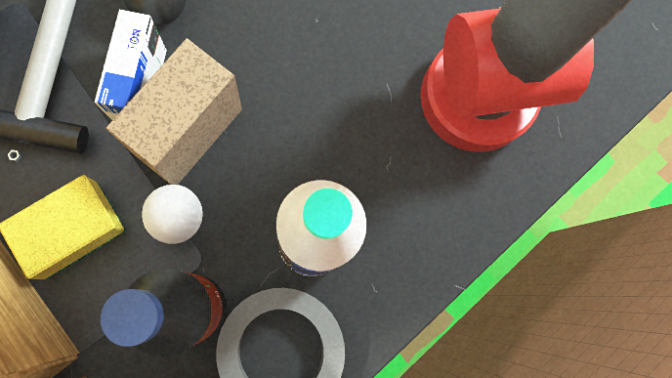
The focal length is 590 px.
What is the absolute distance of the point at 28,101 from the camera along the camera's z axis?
1.733 ft

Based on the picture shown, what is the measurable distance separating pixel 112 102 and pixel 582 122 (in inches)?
17.67

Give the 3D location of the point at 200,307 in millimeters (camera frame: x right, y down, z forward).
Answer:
(-91, 80, 392)

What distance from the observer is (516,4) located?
0.407 m

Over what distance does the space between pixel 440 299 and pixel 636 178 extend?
3.584 feet

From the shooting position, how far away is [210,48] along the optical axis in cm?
58.2

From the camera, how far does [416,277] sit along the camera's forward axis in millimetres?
559

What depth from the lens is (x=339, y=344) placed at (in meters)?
0.519

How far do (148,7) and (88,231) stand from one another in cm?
21.1

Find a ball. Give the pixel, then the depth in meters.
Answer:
[172,214], 0.495 meters

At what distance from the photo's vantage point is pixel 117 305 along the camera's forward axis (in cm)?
30.7

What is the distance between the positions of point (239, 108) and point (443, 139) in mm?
200

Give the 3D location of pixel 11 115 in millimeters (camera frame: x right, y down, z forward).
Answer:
(-298, -67, 525)

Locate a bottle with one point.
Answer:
[322, 223]

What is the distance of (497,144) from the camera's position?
1.826 ft

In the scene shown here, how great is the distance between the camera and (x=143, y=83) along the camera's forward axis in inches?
20.52
